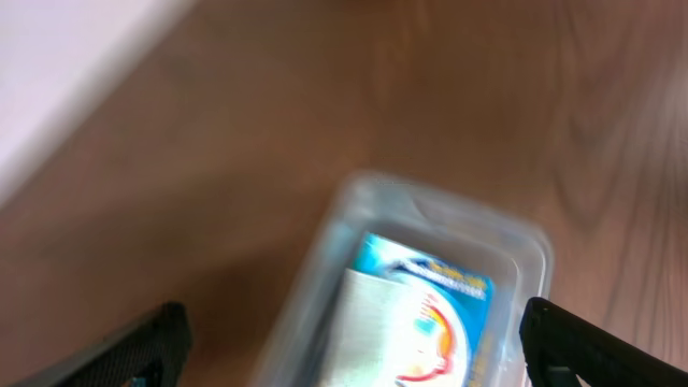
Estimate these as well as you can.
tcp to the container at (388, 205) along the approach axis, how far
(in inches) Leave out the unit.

9.1

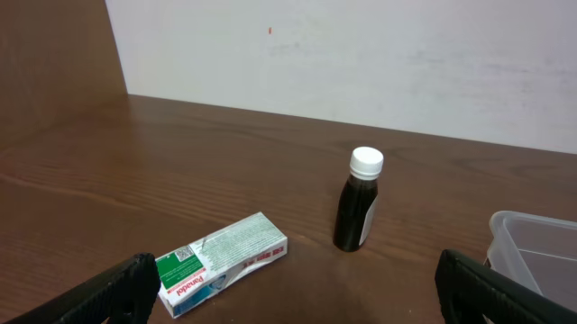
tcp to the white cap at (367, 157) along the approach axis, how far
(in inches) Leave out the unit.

6.9

